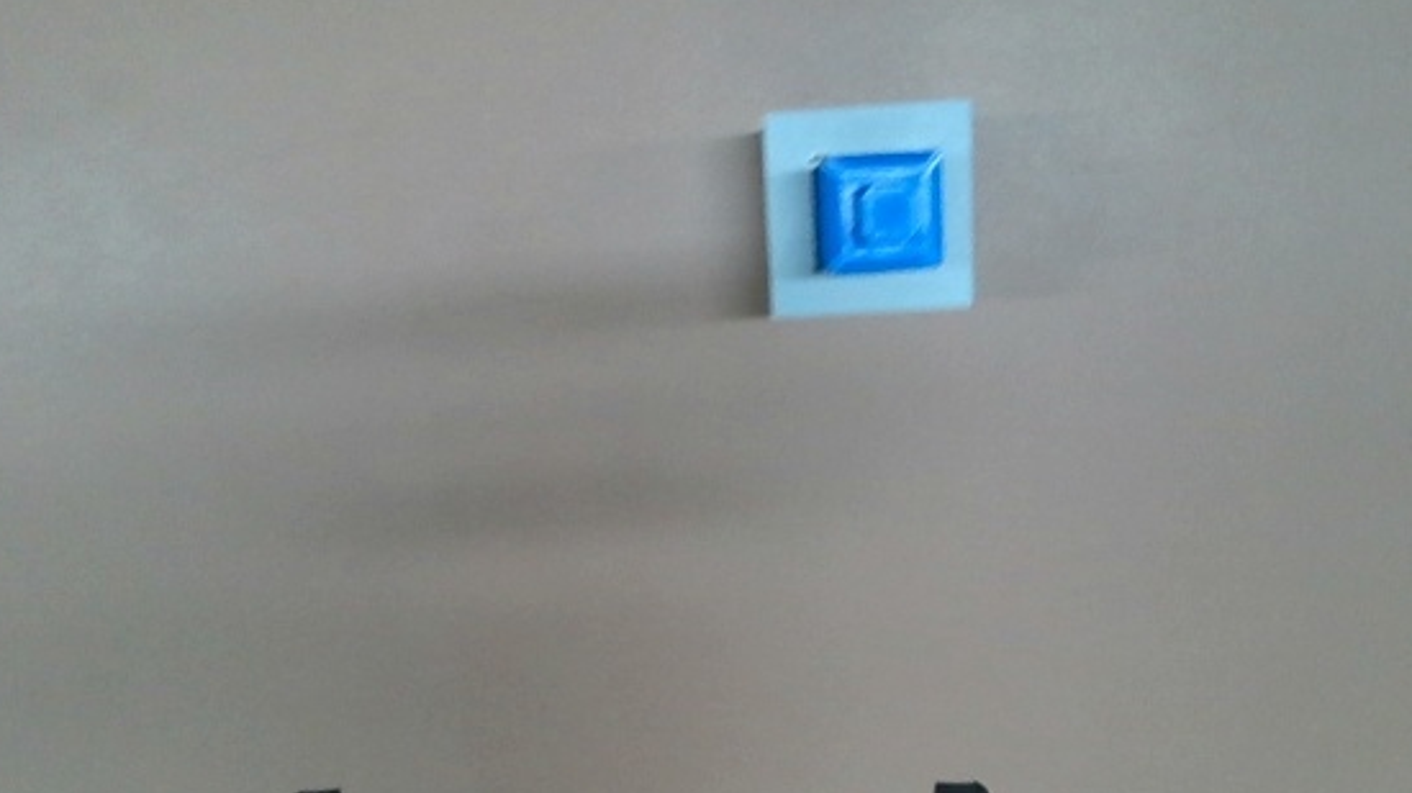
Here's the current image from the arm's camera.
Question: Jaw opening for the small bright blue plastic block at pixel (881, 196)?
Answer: Around 53 millimeters across.

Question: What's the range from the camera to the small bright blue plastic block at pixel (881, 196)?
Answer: The small bright blue plastic block at pixel (881, 196) sits about 423 millimeters away.

